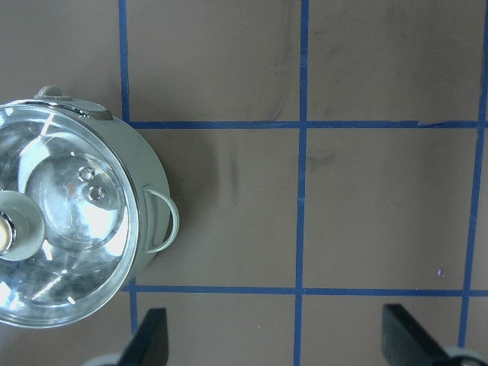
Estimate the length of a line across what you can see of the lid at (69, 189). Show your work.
Physical span ≈ 23.0 cm
Edges: (69, 111), (69, 322)
Apparent span = 322 - 111 = 211 px
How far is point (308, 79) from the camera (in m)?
0.471
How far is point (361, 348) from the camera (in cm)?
51.9
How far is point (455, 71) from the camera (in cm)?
46.2
